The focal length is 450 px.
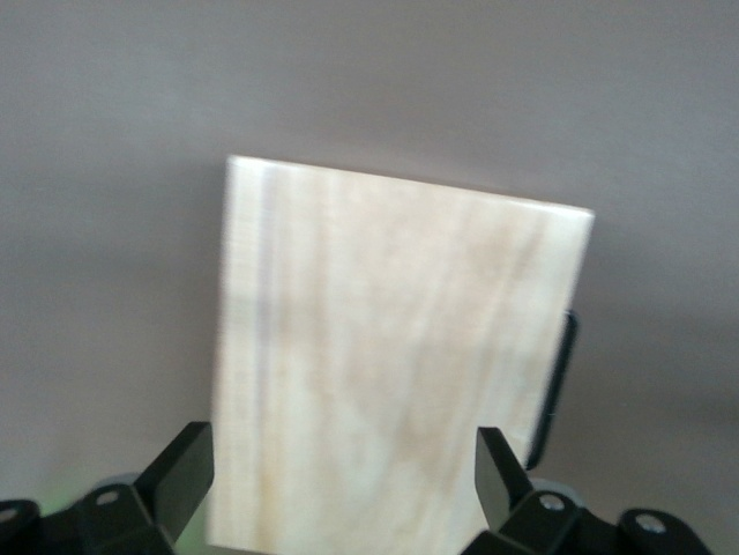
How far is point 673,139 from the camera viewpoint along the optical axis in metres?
0.50

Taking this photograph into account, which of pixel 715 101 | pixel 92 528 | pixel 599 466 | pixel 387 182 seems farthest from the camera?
pixel 599 466

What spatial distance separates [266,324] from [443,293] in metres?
0.14

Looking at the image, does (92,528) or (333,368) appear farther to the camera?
(333,368)

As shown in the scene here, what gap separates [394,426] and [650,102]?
446 mm

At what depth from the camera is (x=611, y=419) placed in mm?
582

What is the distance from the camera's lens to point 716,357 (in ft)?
1.82

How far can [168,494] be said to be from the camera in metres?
0.12

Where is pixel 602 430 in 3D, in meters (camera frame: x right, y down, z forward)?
(0.303, 0.196, 0.587)

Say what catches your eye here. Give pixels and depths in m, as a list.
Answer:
- box [393,370]: 0.351 m
- handle [560,383]: 0.573 m

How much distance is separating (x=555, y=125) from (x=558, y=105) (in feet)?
0.07

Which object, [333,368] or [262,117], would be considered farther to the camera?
[262,117]

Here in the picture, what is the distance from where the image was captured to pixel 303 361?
353 mm

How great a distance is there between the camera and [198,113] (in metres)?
0.51

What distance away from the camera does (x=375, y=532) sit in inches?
15.41

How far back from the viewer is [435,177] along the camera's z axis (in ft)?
1.70

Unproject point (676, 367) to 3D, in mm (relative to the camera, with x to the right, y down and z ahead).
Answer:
(383, 107, 561)

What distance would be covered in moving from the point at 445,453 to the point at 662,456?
16.03 inches
